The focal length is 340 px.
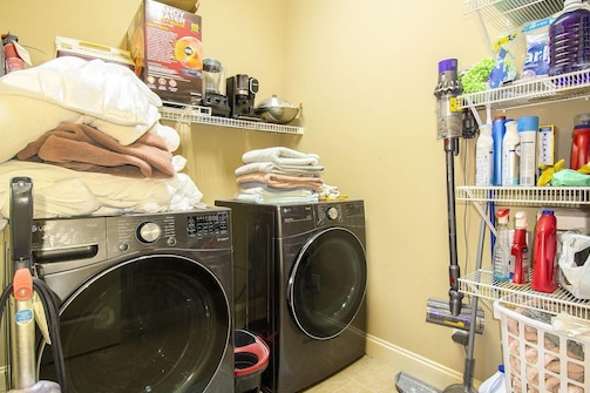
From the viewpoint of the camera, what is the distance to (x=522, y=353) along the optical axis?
117 cm

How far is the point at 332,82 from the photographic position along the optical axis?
7.56 ft

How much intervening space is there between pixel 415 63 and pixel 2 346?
2.42 m

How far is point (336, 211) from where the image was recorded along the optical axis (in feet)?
6.04

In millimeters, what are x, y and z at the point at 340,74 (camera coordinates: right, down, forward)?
(312, -829, 2249)

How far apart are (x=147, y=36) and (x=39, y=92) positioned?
2.85 ft

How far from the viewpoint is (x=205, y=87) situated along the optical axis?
205cm

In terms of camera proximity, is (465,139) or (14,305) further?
(465,139)

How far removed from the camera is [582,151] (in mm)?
1171

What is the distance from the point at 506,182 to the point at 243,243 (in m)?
1.26

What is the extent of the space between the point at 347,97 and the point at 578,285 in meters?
1.57

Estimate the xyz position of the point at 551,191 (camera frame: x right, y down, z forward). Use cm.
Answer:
(91, -2, 118)

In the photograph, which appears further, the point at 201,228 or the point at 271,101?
the point at 271,101

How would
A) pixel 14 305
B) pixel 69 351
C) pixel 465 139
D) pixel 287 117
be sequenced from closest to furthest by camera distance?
1. pixel 14 305
2. pixel 69 351
3. pixel 465 139
4. pixel 287 117

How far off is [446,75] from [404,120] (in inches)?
15.3

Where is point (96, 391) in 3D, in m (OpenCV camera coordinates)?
(-0.60, 0.59, 1.06)

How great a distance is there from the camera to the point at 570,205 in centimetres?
133

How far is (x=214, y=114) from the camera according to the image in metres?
2.11

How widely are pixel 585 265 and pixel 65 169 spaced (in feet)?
5.44

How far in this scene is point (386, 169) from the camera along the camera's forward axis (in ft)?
6.52

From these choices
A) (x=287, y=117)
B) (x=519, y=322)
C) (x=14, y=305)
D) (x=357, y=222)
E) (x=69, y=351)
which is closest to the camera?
(x=14, y=305)

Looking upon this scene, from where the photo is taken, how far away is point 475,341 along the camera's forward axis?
5.37 feet

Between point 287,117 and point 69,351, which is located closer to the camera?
point 69,351
